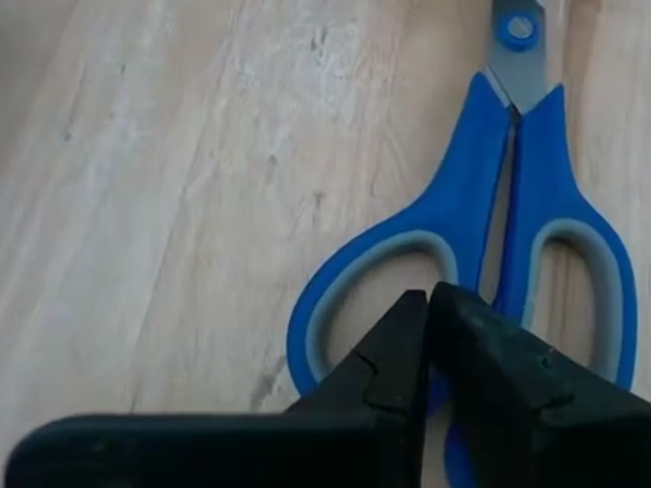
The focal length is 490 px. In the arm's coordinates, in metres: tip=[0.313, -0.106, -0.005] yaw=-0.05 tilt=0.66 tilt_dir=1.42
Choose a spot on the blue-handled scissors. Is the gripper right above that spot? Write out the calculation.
Blue-handled scissors: at (482, 237)
Spot straight below the gripper: (425, 312)
Error right in the image ≈ 0.013 m
Error up in the image ≈ 0.017 m
Image right, in the arm's axes = (cos(yaw), sin(yaw)) = (cos(-0.05), sin(-0.05)) = (0.999, -0.050)
Image up, in the arm's axes = (-sin(yaw), cos(yaw)) = (0.050, 0.999)
Move = error right × image right + error up × image up = 0.013 × (0.999, -0.050) + 0.017 × (0.050, 0.999) = (0.014, 0.016) m
Target = tip + move = (0.313, -0.106) + (0.014, 0.016) = (0.327, -0.090) m
Distance to move = √(0.014² + 0.016²) = 0.021 m
Lined up (within 0.02 m)? 0.021 ≥ 0.02, so no
